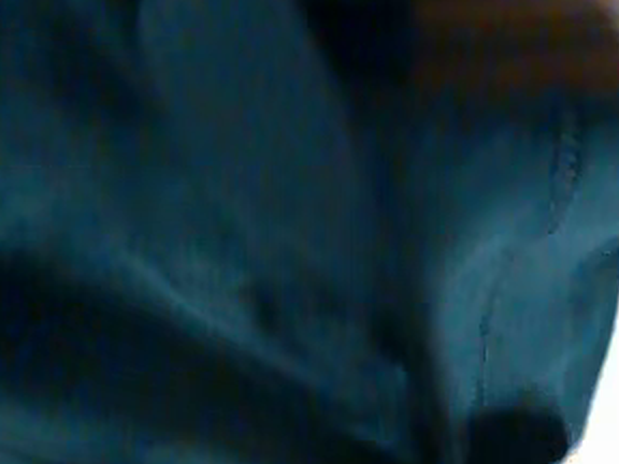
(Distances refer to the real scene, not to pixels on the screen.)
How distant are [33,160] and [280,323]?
5.5 cm

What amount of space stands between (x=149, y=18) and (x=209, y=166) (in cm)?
2.6

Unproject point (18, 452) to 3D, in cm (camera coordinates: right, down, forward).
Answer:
(-6.8, 5.2, 16.6)

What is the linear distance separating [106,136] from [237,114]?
2.6cm

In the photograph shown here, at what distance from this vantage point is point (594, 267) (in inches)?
5.01

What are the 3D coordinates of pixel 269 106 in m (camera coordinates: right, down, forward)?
(-0.006, -0.021, 0.118)

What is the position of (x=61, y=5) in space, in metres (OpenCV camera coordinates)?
(-0.041, -0.038, 0.123)

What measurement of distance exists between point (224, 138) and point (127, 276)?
0.039m

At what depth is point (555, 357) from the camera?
0.442 ft

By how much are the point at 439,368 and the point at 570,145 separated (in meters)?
0.048

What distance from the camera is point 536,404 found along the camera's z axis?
138 mm

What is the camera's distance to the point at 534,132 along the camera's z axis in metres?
0.105

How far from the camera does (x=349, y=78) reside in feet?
0.393

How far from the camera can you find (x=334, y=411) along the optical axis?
0.141 meters

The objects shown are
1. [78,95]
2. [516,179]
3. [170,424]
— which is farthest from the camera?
[170,424]

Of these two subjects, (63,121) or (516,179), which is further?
(63,121)

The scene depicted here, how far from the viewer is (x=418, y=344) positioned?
4.94 inches

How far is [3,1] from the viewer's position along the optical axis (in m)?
0.126

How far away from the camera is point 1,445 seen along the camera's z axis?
0.165 m

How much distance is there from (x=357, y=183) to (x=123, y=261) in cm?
5.2

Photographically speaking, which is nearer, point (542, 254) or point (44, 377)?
point (542, 254)

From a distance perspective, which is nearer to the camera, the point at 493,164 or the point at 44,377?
the point at 493,164

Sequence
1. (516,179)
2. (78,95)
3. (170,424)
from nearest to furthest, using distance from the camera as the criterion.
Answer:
(516,179)
(78,95)
(170,424)
